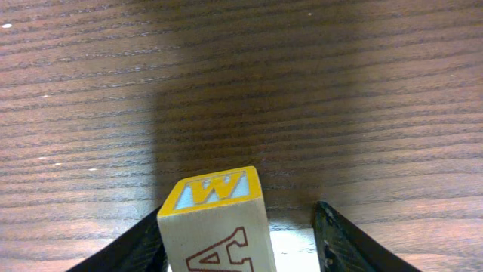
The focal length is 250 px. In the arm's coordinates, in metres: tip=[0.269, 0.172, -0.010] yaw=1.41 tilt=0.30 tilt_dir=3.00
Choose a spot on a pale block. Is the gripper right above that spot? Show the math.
Pale block: at (212, 215)
Where the gripper would land: (238, 224)
Gap right in the image ≈ -0.007 m
Gap up in the image ≈ 0.017 m
Image right, in the arm's axes = (cos(yaw), sin(yaw)) = (cos(1.41), sin(1.41)) = (0.160, 0.987)
Image up, in the arm's axes = (-sin(yaw), cos(yaw)) = (-0.987, 0.160)
Move = gap right * image right + gap up * image up = -0.007 * (0.160, 0.987) + 0.017 * (-0.987, 0.160) = (-0.018, -0.004) m
New position = tip + move = (0.269, 0.172) + (-0.018, -0.004) = (0.251, 0.168) m
Length of the move = sqrt((-0.018)^2 + (-0.004)^2) = 0.018 m
Lined up (within 0.02 m)? 0.018 < 0.02, so yes
